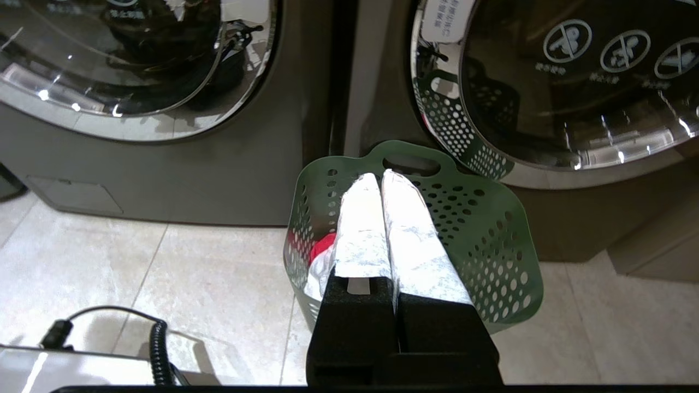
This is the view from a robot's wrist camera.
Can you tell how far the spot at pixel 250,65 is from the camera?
52.7 cm.
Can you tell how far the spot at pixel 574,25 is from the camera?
43.7 cm.
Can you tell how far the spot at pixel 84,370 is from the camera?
40.4 cm.
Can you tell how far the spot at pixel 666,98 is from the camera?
51.9 cm.
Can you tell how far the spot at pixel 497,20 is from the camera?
43.7 cm.
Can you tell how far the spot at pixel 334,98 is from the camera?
60.7 cm.
